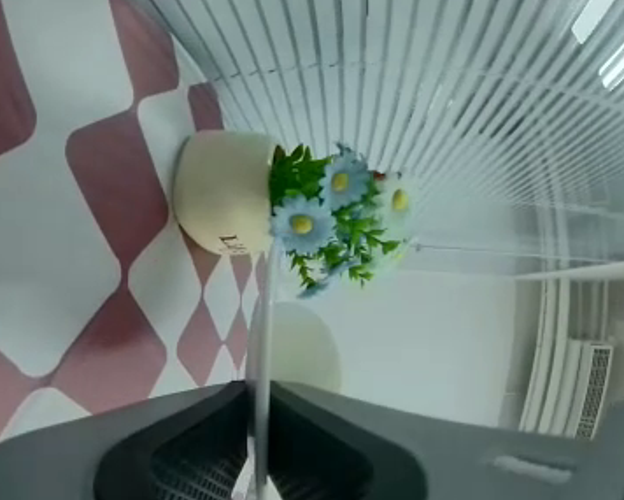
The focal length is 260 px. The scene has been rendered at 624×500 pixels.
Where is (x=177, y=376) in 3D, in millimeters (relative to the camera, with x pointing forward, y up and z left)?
(178, -102, 103)

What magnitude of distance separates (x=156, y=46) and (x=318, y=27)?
0.481 feet

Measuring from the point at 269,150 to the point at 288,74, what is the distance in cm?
15.1

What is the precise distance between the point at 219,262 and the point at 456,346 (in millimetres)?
2466

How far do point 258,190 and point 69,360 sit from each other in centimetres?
15.4

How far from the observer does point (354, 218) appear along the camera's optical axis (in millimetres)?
164

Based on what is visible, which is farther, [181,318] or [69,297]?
[181,318]

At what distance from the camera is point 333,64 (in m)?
0.25

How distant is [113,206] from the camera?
0.396 ft

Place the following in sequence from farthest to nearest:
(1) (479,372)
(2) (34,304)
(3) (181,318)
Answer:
(1) (479,372)
(3) (181,318)
(2) (34,304)

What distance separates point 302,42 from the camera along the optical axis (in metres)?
0.23

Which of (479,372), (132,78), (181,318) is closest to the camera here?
(132,78)

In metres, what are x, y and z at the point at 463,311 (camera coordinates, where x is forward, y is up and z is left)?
(2.155, -0.509, -1.312)

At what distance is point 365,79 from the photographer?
0.902ft

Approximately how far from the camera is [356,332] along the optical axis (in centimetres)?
227.3

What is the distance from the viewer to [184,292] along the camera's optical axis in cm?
19.7

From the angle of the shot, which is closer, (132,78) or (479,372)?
(132,78)

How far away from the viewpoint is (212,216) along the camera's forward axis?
0.606ft

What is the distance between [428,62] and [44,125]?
0.32m

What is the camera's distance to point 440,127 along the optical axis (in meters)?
0.34

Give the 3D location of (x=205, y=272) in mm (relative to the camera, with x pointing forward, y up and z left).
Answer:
(235, -22, 100)

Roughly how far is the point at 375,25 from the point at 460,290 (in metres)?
2.39

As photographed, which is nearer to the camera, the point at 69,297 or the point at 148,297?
the point at 69,297
